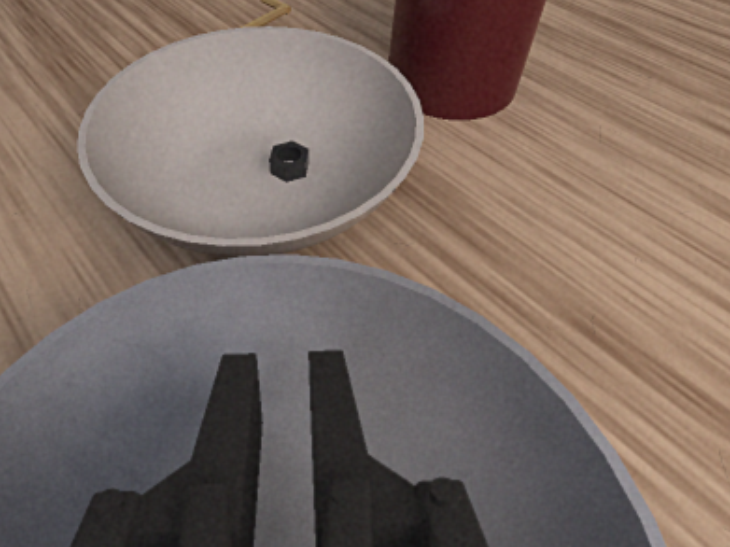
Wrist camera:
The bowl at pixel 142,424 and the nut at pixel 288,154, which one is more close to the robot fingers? The bowl.
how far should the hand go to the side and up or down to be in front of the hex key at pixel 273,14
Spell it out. Zero inches to the left, three inches up.
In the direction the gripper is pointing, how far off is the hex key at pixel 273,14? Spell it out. Ten inches.
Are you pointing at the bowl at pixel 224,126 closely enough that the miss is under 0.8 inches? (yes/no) No.
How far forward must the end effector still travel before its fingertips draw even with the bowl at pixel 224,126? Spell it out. Six inches.
